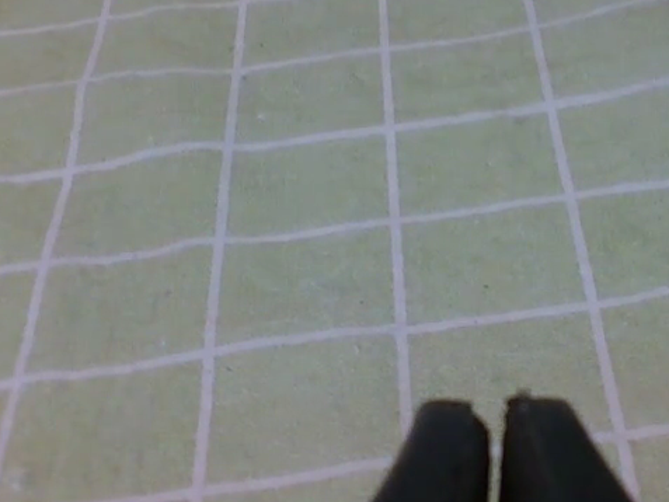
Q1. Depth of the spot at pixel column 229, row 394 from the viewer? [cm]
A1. 30.4 cm

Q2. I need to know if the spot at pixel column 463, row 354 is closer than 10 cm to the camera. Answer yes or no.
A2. no

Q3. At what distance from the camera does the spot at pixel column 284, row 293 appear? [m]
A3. 0.324 m

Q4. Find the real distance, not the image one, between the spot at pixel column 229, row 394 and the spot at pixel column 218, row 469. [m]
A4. 0.021 m

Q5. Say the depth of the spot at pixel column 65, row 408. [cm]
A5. 31.0 cm

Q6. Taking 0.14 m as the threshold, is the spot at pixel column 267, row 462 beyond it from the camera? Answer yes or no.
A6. yes

